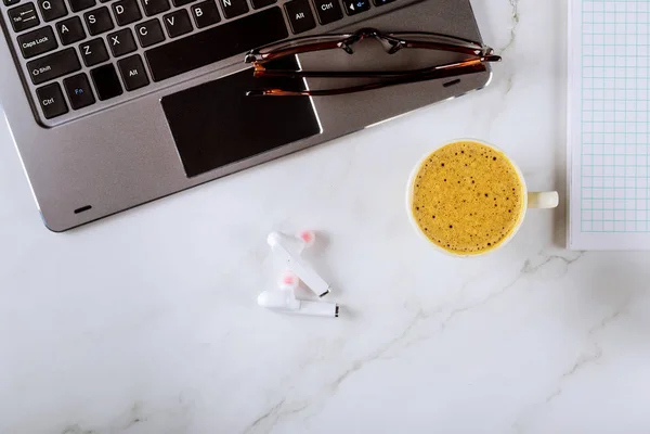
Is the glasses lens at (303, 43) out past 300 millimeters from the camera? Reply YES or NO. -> YES
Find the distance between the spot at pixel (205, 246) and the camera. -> Looks like 582 millimeters.
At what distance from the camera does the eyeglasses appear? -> About 554 millimeters from the camera.
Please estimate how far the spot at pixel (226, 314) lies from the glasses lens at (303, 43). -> My estimate is 178 millimeters.
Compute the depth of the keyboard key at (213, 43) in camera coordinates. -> Roughly 550 millimeters from the viewpoint.
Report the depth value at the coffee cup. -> Maybe 545 millimeters.
